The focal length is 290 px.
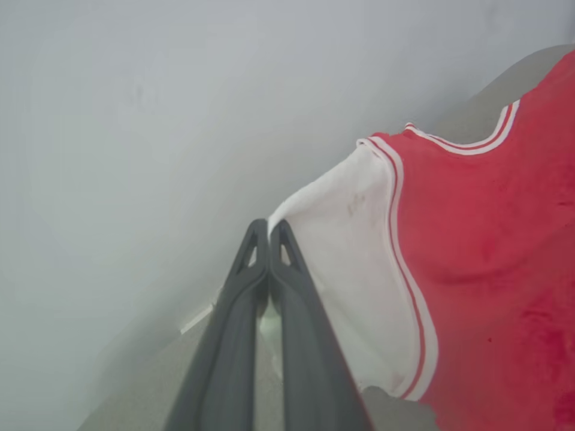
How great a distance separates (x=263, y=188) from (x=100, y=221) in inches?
10.52

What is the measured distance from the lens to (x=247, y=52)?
397mm

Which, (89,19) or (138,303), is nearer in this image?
(89,19)

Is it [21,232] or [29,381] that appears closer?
[21,232]

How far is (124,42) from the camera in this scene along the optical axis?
1.095 ft

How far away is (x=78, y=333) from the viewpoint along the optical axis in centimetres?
54.1

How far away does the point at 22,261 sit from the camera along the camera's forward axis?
0.422 metres

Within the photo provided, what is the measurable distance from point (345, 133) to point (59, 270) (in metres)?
0.541

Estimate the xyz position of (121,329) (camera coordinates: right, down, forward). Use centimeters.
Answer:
(-33.5, 23.0, 58.2)

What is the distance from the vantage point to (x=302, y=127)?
499 millimetres

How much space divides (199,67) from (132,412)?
0.456 metres

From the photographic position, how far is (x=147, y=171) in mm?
429

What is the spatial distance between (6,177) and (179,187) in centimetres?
21.9

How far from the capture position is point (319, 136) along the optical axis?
0.522 metres

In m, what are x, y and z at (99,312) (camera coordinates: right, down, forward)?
(-0.351, 0.181, 0.534)

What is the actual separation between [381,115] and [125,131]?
443mm

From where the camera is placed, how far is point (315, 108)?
0.489 meters

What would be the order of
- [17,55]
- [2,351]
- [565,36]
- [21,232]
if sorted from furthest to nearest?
[565,36]
[2,351]
[21,232]
[17,55]

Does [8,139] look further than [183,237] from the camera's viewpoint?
No

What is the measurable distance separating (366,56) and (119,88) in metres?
0.379

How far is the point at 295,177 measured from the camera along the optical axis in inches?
21.65

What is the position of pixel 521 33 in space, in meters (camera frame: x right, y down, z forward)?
(0.502, -0.390, 0.596)

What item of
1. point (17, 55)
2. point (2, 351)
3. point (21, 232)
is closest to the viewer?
point (17, 55)
